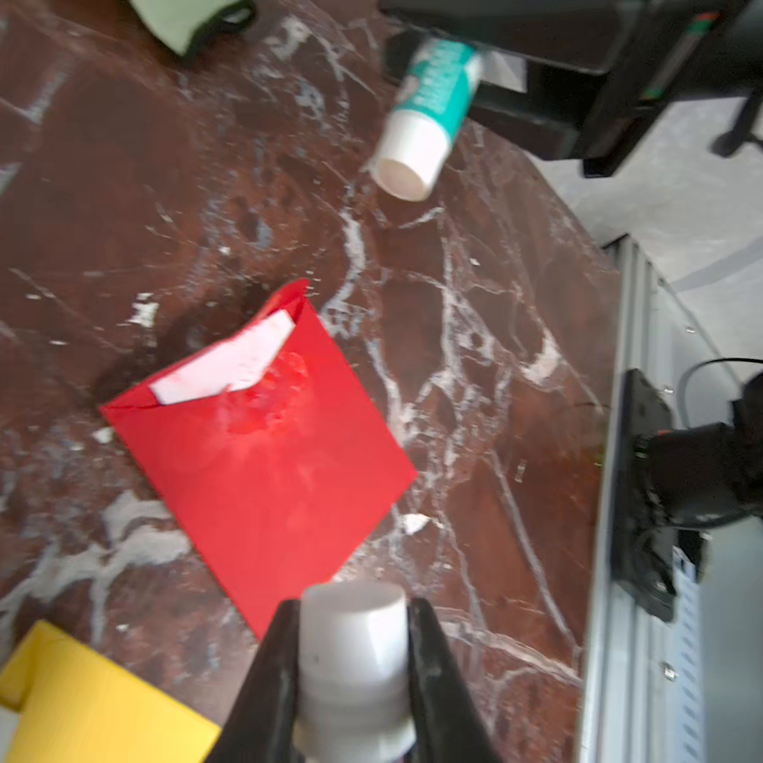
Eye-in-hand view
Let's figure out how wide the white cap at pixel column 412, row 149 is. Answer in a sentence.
The real-world width of the white cap at pixel column 412, row 149 is close to 22 millimetres.

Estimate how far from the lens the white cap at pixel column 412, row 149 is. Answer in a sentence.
From the viewpoint of this photo, the white cap at pixel column 412, row 149 is 139 millimetres away.

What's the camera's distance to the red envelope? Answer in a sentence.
By my estimate, the red envelope is 190 millimetres from the camera.

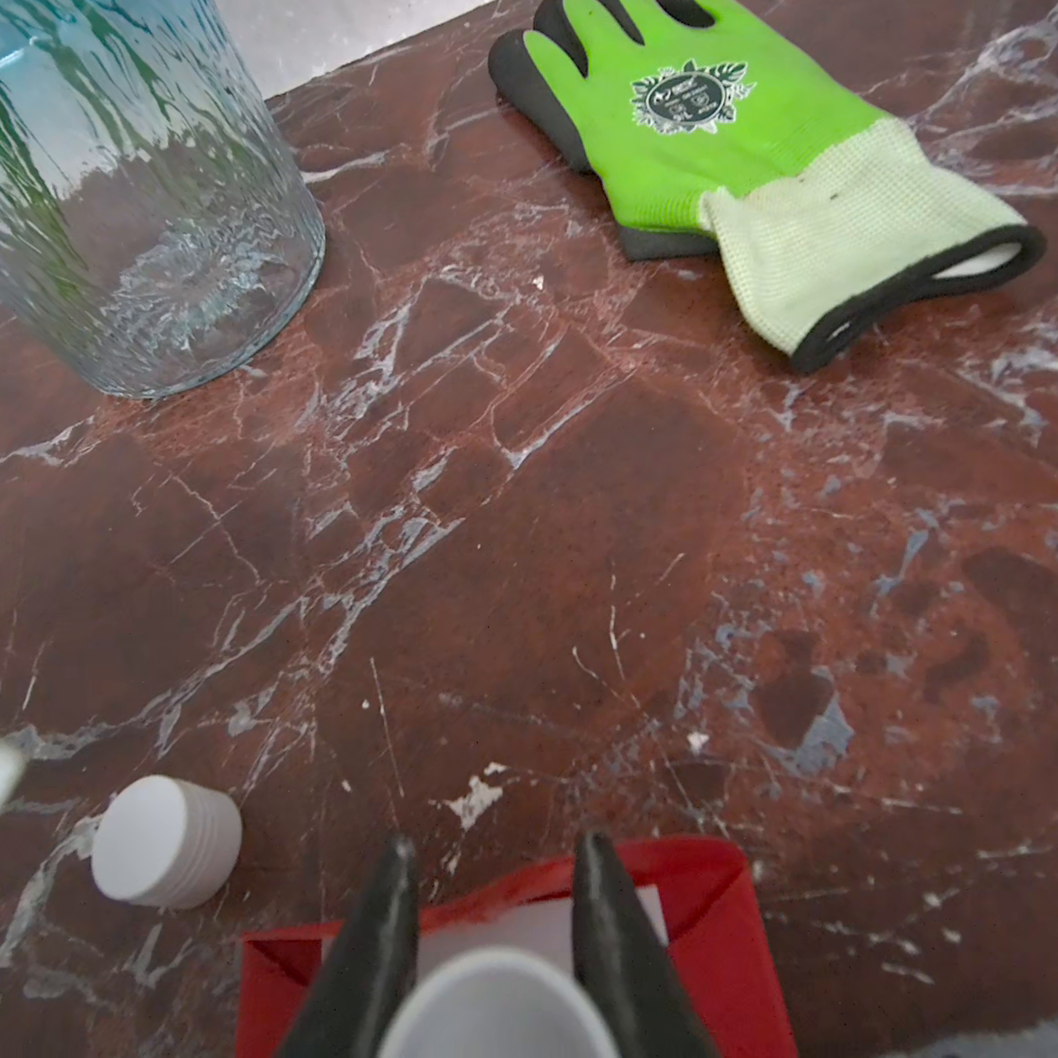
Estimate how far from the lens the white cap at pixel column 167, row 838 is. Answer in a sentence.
From the viewpoint of this photo, the white cap at pixel column 167, row 838 is 139 millimetres away.

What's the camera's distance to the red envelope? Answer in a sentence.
By my estimate, the red envelope is 127 millimetres from the camera.

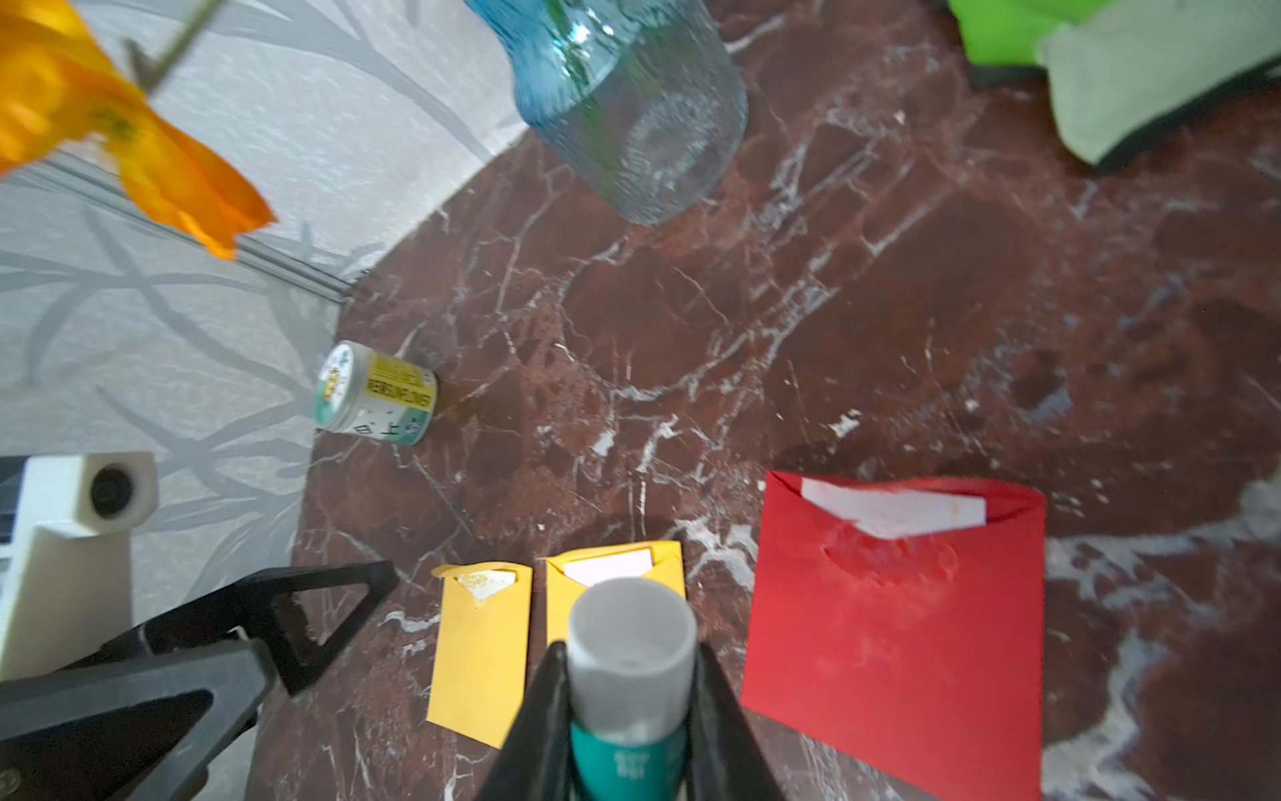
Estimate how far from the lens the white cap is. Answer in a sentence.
From the viewpoint of this photo, the white cap is 78 millimetres away.

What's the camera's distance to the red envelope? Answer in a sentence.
By my estimate, the red envelope is 191 millimetres from the camera.

